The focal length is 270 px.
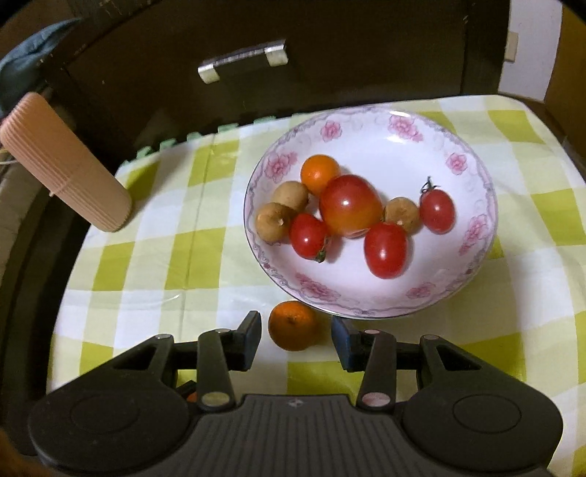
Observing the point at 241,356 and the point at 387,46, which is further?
the point at 387,46

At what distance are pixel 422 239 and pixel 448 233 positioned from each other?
2.1cm

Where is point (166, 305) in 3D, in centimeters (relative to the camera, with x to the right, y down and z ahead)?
(-11.0, 4.2, 21.4)

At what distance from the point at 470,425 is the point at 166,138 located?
39.6cm

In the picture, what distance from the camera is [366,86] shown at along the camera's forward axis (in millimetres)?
240

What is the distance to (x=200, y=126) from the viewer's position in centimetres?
30.1

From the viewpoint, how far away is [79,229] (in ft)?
1.019

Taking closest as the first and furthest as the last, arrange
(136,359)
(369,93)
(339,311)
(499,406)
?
(499,406) → (136,359) → (339,311) → (369,93)

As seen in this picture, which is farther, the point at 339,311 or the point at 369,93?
the point at 369,93

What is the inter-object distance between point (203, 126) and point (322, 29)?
0.607ft

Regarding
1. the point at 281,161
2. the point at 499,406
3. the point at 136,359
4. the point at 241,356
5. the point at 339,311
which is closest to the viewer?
the point at 499,406

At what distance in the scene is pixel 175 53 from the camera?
0.208 metres

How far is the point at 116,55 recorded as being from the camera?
0.194 meters

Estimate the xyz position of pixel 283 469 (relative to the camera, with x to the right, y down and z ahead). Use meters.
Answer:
(-0.002, 0.037, 0.037)

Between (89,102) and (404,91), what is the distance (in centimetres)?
39.4

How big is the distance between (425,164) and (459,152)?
0.107 feet

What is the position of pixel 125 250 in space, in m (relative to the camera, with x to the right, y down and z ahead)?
(-0.183, -0.006, 0.254)

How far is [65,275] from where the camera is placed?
275mm

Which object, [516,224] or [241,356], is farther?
[516,224]

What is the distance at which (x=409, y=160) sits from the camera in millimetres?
208

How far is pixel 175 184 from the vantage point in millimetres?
276

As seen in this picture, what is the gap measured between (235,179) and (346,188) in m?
0.131

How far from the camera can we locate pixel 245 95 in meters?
0.261
